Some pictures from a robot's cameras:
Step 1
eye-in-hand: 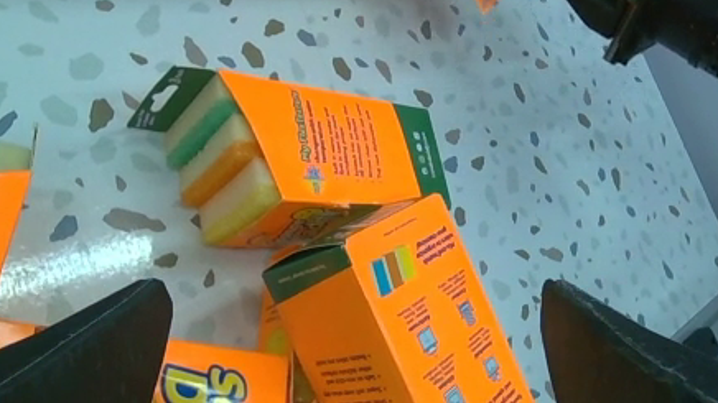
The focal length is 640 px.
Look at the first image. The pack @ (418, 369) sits thirteen centimetres from the gripper's fingertips.
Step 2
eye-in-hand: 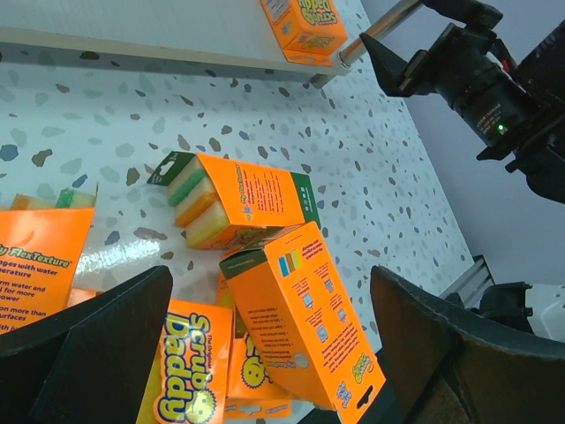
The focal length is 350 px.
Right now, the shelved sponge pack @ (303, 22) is thirty-eight centimetres from the gripper tips.
